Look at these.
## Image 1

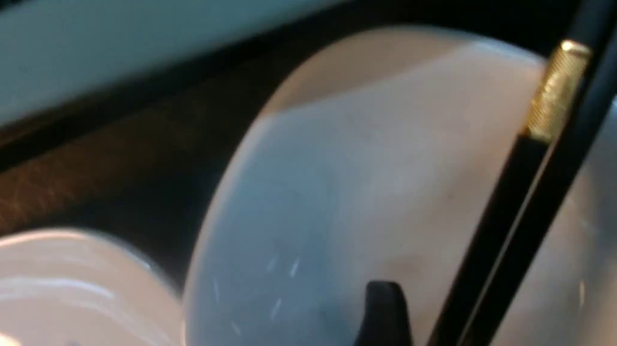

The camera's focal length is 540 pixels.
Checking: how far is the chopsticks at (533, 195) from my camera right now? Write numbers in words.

twelve centimetres

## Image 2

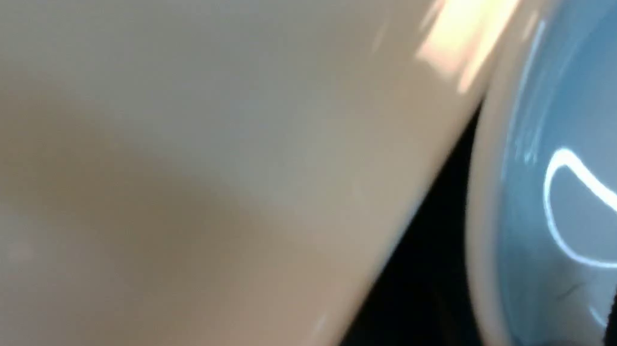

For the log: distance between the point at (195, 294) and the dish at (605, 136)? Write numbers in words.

nine centimetres

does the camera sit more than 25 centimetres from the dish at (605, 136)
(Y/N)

N

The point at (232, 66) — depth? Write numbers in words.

nine centimetres

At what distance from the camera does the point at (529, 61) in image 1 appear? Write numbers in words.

twelve centimetres

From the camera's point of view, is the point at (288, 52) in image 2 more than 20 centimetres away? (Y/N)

N

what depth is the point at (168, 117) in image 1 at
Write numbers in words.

seventeen centimetres

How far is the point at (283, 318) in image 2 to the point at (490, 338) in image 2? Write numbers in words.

four centimetres

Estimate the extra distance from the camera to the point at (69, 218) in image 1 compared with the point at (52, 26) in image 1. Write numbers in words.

ten centimetres

